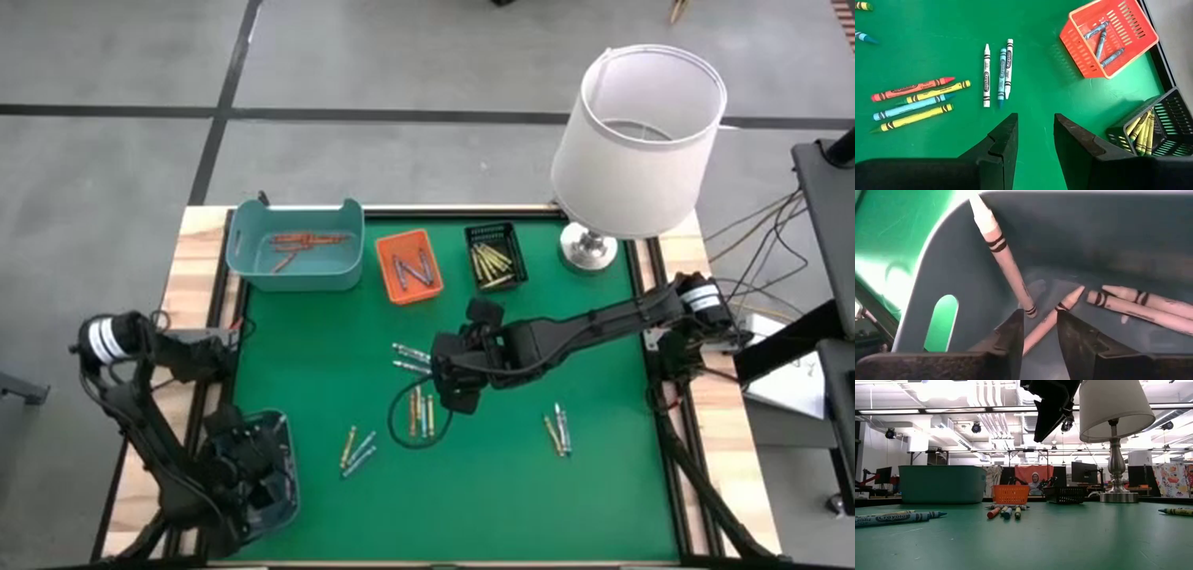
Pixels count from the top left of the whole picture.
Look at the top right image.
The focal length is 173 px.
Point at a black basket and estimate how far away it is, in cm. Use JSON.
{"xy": [1150, 126], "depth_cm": 32.2}
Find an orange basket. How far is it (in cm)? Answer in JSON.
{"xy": [1110, 36], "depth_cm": 33.8}
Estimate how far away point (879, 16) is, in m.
0.22
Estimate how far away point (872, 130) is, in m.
0.19
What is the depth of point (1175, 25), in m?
0.43
